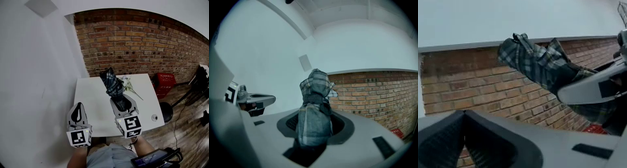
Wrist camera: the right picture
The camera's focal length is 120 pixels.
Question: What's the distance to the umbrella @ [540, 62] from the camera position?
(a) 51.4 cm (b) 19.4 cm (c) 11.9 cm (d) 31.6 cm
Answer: b

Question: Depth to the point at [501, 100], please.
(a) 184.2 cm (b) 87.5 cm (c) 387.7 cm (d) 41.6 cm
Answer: b

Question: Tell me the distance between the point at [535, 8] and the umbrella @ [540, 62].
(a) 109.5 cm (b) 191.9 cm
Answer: a

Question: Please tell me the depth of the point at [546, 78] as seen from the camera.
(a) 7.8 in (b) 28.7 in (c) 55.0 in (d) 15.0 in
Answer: a

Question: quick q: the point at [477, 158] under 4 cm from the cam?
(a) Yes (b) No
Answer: b

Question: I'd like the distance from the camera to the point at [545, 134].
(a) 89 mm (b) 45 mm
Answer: a

